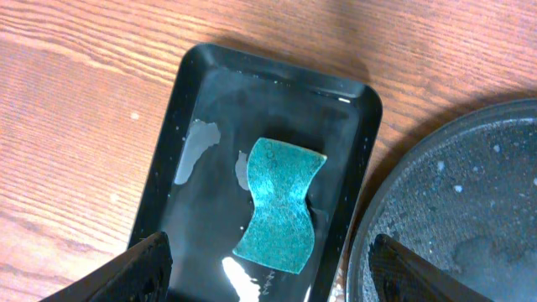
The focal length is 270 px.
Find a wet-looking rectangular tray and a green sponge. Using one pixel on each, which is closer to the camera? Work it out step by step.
Wet-looking rectangular tray: pixel (263, 97), depth ≈ 28.3 cm
Green sponge: pixel (277, 242), depth ≈ 24.8 cm
Comparison: 24.8 < 28.3
Closer to the camera: green sponge
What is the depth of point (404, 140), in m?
0.27
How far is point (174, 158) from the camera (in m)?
0.28
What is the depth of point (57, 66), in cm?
30.4
